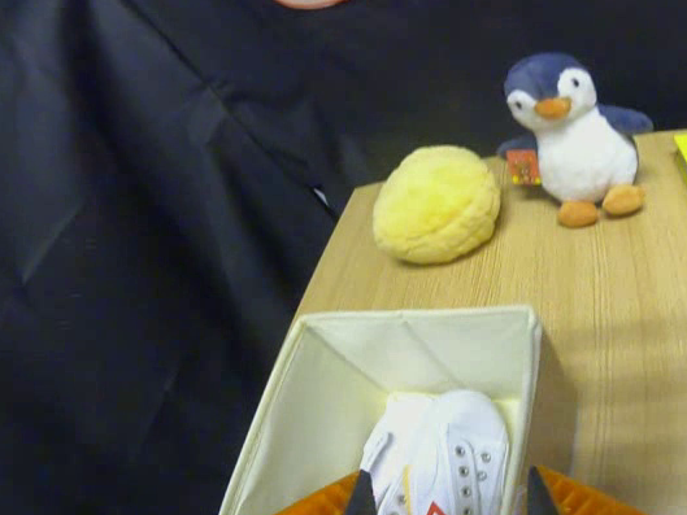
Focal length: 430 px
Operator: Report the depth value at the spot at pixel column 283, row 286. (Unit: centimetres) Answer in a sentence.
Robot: The spot at pixel column 283, row 286 is at a depth of 99.6 cm.
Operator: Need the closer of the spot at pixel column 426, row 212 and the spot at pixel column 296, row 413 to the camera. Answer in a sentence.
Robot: In the comparison between the spot at pixel column 426, row 212 and the spot at pixel column 296, row 413, the closer to the camera is the spot at pixel column 296, row 413.
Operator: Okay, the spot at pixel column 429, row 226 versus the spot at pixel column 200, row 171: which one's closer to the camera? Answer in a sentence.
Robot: Between the spot at pixel column 429, row 226 and the spot at pixel column 200, row 171, the one closer to the camera is the spot at pixel column 429, row 226.
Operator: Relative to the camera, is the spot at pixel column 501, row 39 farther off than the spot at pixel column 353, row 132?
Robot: no
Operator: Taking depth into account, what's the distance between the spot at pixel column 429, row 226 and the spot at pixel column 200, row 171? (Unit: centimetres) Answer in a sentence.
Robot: Between the spot at pixel column 429, row 226 and the spot at pixel column 200, row 171, the distance is 60.7 cm.
